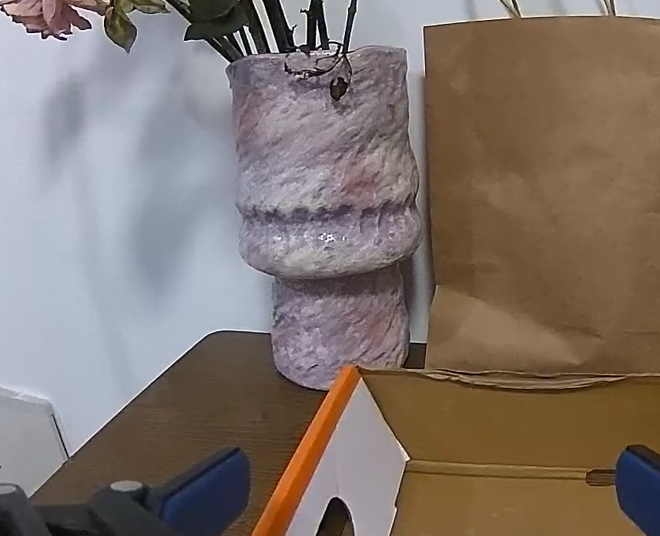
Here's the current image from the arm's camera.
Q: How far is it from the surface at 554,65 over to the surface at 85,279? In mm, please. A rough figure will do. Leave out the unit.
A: 554
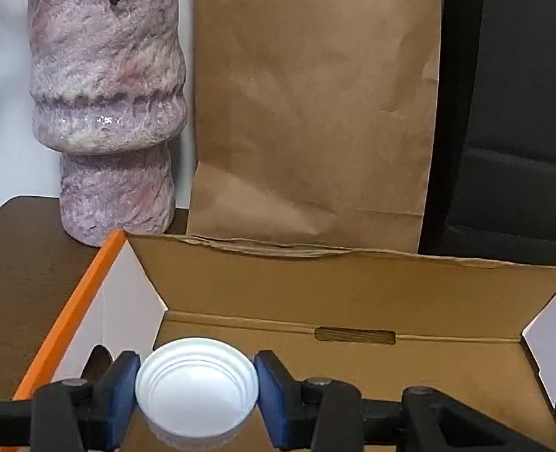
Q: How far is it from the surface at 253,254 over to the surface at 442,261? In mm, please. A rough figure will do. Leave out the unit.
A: 124
